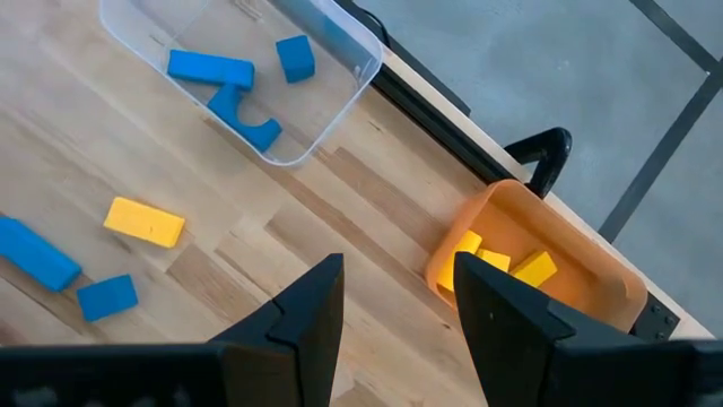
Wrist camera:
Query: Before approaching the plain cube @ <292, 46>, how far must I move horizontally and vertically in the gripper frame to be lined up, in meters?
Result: It's 0.083 m left and 0.074 m up in the gripper's frame.
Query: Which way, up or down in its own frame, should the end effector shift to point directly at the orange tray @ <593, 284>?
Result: You'd move down.
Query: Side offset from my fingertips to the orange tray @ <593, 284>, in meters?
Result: 0.239 m right or so.
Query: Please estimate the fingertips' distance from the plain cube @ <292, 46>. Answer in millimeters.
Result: Something like 301 mm.
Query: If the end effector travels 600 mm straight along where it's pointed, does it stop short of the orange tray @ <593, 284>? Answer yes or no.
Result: no
